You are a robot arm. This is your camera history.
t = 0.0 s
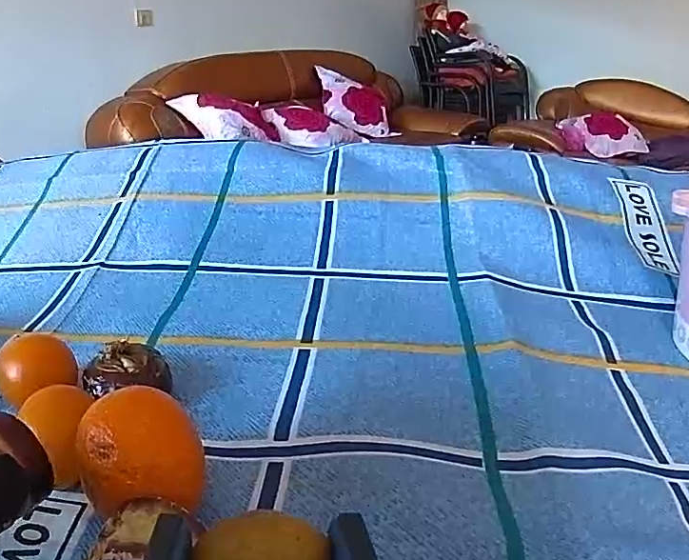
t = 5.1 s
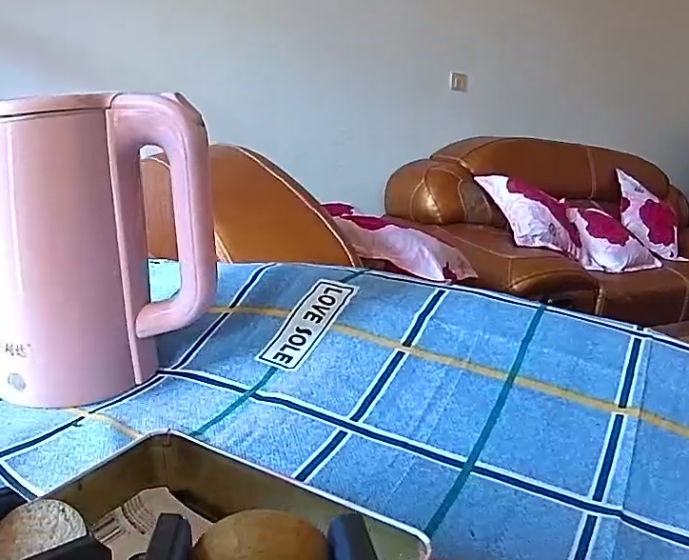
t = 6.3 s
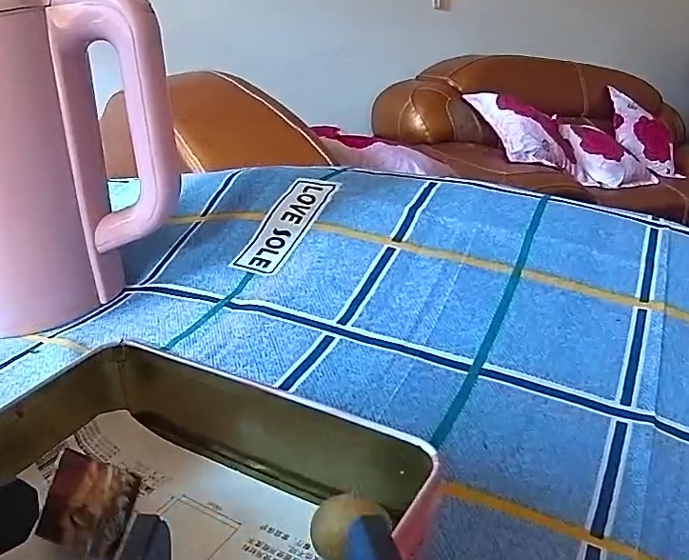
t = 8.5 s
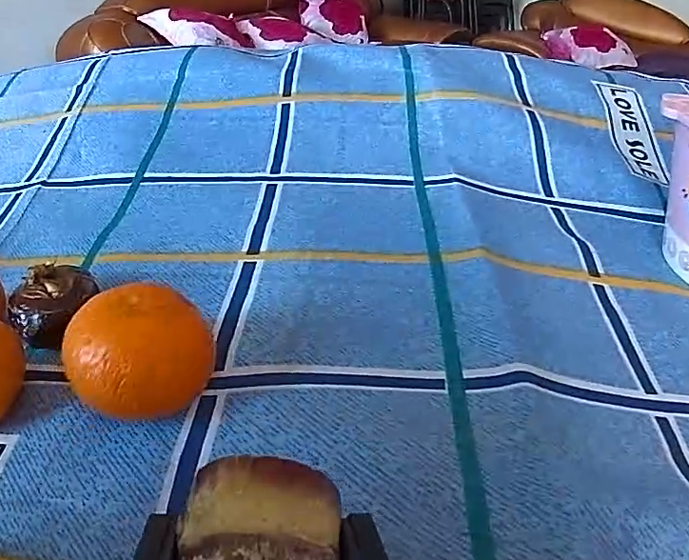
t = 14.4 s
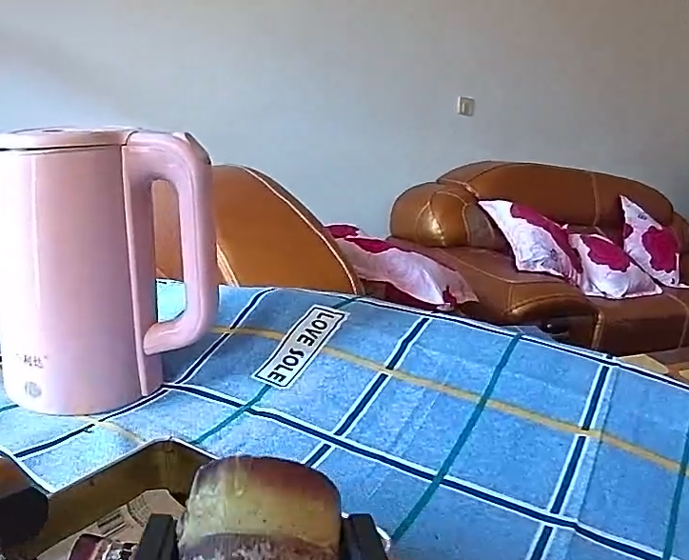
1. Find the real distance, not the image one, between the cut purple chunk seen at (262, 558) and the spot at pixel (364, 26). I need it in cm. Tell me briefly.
About 263.2 cm.
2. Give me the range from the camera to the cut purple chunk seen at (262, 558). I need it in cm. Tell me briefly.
9.0 cm, roughly.
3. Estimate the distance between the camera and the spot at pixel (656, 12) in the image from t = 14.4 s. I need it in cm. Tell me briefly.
I'd estimate 317.9 cm.
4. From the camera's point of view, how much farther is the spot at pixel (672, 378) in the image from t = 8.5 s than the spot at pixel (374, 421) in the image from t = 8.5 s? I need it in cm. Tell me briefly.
2.7 cm.
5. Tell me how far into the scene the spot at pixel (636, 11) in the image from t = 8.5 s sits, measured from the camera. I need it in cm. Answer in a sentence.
The camera is 302.5 cm from the spot at pixel (636, 11) in the image from t = 8.5 s.
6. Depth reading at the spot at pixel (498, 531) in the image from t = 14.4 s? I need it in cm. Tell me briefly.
I'd estimate 30.8 cm.
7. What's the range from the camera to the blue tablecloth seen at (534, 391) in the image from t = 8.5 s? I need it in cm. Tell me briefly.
It's about 18.1 cm away.
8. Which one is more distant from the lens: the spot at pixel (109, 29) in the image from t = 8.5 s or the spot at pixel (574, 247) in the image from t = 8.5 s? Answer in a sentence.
My answer is the spot at pixel (109, 29) in the image from t = 8.5 s.
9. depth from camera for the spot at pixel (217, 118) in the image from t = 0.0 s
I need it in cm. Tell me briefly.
Somewhere near 232.1 cm.
